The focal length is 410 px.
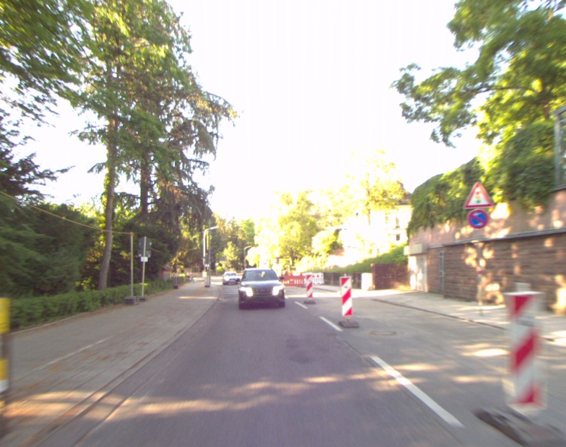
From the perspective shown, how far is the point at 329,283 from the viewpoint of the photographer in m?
35.5

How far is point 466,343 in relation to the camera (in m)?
8.45

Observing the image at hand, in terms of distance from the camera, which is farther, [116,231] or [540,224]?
[116,231]

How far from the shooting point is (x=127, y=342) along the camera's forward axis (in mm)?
8888

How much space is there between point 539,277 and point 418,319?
3.62 m

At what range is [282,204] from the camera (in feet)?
225

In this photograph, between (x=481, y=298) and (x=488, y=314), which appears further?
(x=481, y=298)

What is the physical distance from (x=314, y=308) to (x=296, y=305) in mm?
1786

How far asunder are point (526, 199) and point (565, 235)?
9.47ft

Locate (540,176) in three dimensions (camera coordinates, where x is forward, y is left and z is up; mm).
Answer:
(12891, -7846, 1343)

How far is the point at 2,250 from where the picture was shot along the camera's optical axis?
9.76 m

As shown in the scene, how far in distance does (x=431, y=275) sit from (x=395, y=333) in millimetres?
12295

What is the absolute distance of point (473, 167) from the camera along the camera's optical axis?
57.7ft

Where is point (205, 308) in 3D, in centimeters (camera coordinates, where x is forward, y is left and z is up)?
(1687, 326, -358)

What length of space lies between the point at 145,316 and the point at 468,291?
12.0 metres

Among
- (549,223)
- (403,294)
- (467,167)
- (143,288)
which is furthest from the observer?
(403,294)

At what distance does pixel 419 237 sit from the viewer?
23.6 m

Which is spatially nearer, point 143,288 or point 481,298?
point 481,298

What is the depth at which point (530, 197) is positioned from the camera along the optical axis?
13137 millimetres

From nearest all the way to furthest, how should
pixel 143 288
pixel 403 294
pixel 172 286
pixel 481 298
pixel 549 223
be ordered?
pixel 549 223 < pixel 481 298 < pixel 143 288 < pixel 403 294 < pixel 172 286

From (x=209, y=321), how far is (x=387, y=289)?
15407 mm

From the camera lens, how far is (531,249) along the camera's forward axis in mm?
12430

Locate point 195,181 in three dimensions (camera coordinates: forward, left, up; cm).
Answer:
(3305, 691, 317)
